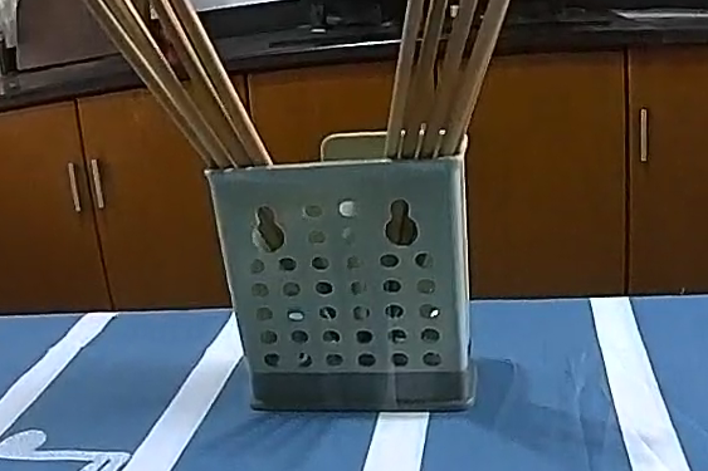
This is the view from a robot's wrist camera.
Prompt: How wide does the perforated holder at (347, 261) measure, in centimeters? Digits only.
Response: 13

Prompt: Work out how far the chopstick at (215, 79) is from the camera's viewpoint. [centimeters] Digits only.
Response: 34

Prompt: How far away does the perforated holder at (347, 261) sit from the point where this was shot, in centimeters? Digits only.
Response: 40

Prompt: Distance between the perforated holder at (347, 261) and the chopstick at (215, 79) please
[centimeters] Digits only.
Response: 12

